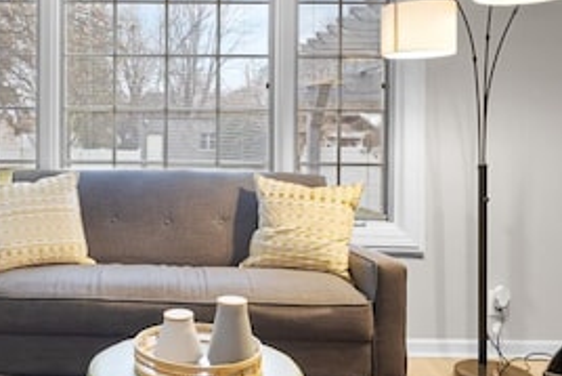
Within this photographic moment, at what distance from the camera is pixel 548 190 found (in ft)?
12.1

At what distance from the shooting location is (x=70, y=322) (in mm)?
2450

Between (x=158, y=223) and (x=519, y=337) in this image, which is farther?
(x=519, y=337)

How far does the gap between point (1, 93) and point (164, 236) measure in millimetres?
1187

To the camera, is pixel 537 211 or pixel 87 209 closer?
pixel 87 209

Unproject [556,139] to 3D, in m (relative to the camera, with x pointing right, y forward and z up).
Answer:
(1.33, 3.67, 0.25)

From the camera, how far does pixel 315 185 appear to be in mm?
3247

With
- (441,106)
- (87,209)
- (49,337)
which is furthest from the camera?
(441,106)

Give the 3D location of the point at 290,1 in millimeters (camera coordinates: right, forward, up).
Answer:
(33, 3457, 968)

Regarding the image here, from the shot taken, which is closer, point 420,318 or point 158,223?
point 158,223

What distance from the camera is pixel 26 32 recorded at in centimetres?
325

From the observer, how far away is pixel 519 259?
3.69 m

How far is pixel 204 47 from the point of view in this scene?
11.4 ft

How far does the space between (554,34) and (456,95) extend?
1.83 feet

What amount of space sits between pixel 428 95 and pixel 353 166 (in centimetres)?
52

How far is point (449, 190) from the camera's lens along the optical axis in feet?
11.9

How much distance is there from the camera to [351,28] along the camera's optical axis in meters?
3.56

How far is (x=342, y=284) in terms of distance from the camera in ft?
9.11

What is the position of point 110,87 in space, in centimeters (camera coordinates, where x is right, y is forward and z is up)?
(-91, 339, 54)

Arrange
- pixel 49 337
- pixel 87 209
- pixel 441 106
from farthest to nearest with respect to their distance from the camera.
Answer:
pixel 441 106
pixel 87 209
pixel 49 337

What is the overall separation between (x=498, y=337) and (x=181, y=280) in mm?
1801

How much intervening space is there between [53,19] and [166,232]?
49.7 inches

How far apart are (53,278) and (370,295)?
124cm
